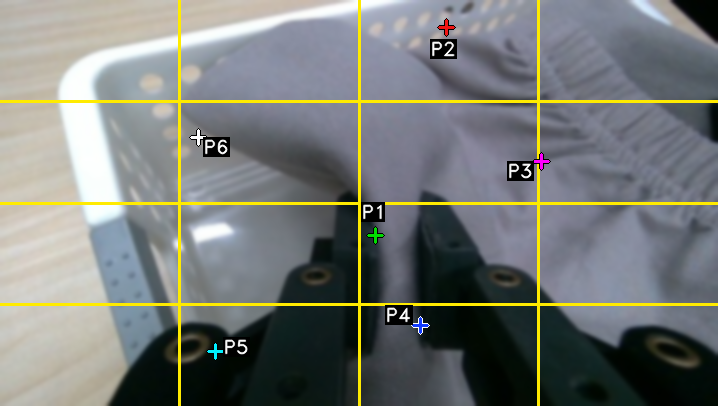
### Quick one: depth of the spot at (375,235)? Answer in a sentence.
Measured from the camera, the spot at (375,235) is 8.3 centimeters away.

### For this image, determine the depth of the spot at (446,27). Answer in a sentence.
The distance between the lens and the spot at (446,27) is 20.9 centimeters.

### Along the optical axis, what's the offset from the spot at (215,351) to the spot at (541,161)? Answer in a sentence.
The depth of the spot at (541,161) exceeds that of the spot at (215,351) by 11.2 centimeters.

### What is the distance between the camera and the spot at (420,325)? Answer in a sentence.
The z-distance from the camera to the spot at (420,325) is 8.1 centimeters.

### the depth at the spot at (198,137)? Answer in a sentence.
In this image, the depth of the spot at (198,137) is roughly 17.9 centimeters.

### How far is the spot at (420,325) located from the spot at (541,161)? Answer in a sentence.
Going straight from the spot at (420,325) to the spot at (541,161) covers 12.2 centimeters.

